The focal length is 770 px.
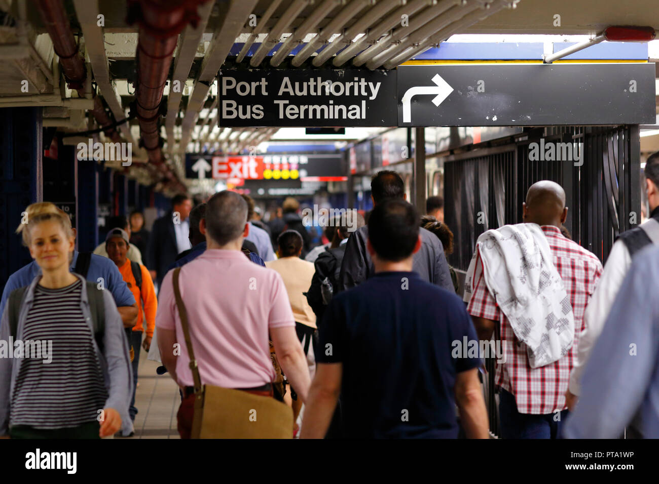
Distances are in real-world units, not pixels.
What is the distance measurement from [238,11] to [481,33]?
7.74 ft

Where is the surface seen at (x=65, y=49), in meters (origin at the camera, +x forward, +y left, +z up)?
(4.45, 1.53, 1.12)

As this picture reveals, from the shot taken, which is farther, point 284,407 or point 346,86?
point 346,86

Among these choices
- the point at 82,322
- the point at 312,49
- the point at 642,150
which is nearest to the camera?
the point at 82,322

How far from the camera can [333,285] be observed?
17.1 feet

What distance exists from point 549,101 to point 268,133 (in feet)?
18.8

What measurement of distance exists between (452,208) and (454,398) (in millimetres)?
5423

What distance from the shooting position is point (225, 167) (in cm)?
1561

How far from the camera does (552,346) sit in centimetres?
381

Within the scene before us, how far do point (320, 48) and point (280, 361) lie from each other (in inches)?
128

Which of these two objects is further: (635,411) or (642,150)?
(642,150)

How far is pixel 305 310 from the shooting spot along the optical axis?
676 centimetres

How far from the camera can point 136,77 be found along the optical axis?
18.1 feet

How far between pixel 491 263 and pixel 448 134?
166 inches

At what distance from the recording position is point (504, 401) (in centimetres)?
400

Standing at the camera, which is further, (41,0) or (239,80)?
(239,80)

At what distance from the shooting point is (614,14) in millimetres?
4910

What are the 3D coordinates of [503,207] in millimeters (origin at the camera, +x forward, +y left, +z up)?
(6699, -1516, 299)

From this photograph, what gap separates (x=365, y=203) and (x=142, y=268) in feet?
31.9

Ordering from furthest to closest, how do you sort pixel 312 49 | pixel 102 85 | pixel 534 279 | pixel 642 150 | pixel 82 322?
pixel 642 150
pixel 102 85
pixel 312 49
pixel 534 279
pixel 82 322

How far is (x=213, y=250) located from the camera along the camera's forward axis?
10.9 ft

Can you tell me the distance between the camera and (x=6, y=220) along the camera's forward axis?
593 cm

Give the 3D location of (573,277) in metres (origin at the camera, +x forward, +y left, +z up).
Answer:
(3.92, -1.25, -0.18)
